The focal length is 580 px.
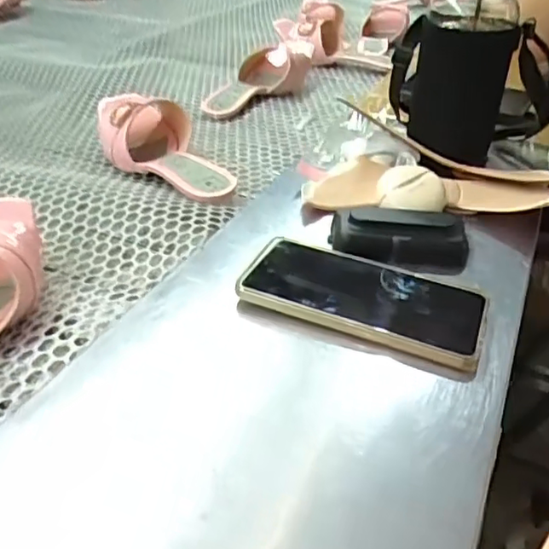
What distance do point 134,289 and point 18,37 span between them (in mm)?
874

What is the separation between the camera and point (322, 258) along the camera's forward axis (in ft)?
1.45

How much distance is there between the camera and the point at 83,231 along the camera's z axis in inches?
20.51

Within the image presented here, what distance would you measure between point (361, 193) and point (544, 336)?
1.25 metres

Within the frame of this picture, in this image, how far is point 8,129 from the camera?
713 mm

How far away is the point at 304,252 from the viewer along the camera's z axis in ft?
1.46

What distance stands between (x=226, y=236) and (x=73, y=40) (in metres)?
0.82

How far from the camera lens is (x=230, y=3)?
1.39 m

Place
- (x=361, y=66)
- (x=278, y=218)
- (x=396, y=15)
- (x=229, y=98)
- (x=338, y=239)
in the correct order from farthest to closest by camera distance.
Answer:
1. (x=396, y=15)
2. (x=361, y=66)
3. (x=229, y=98)
4. (x=278, y=218)
5. (x=338, y=239)

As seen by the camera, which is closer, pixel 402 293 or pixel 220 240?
pixel 402 293

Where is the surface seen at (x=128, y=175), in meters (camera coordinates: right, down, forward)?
(-0.155, -0.106, 0.621)

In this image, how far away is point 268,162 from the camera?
2.218 feet

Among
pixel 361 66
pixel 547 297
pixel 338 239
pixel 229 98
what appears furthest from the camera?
pixel 547 297

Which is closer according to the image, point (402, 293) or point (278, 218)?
point (402, 293)

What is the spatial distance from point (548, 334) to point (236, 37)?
111.5 centimetres

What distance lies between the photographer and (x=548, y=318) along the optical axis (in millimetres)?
1601

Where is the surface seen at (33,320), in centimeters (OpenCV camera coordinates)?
(-17.6, 3.3, 42.6)

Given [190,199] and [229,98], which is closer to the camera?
[190,199]

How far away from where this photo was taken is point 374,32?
3.846ft

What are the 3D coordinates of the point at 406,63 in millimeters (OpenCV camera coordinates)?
(140, -225, 622)

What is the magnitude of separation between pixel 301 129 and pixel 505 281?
0.40 m

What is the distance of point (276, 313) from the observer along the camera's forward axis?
39.6 cm

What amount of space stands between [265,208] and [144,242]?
0.11m
